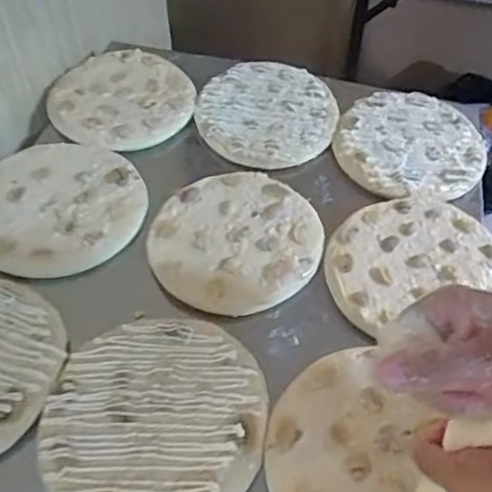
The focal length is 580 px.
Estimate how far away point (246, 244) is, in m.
0.681
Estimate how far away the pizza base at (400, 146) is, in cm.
80.9
